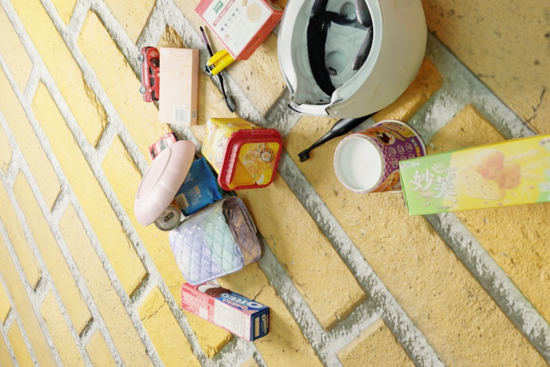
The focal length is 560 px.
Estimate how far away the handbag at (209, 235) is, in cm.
110.7
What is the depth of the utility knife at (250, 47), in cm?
102.8
